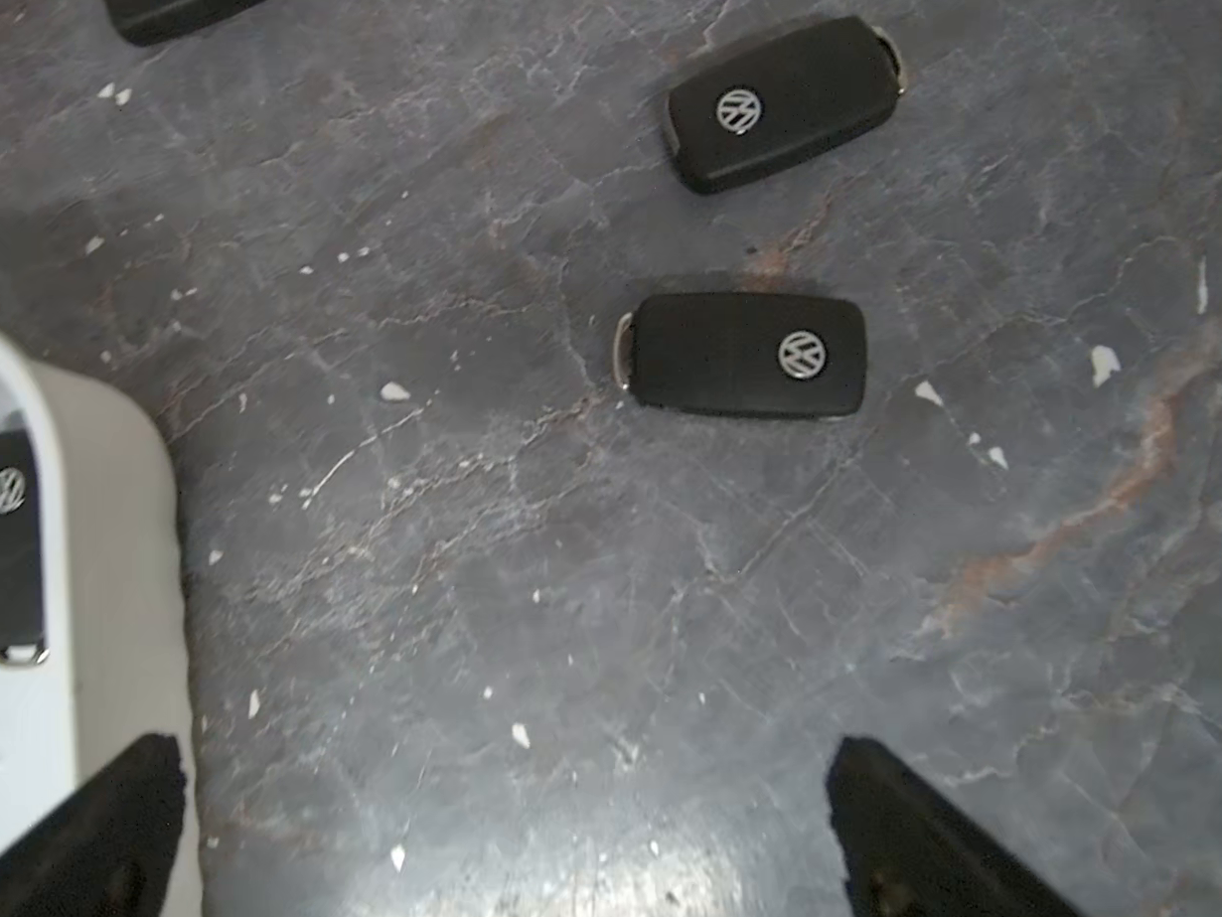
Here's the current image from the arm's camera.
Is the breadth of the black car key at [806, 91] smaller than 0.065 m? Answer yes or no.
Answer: Yes
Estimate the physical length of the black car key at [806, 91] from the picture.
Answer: Approximately 0.070 m.
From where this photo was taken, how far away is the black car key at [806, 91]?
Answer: Close to 0.196 m.
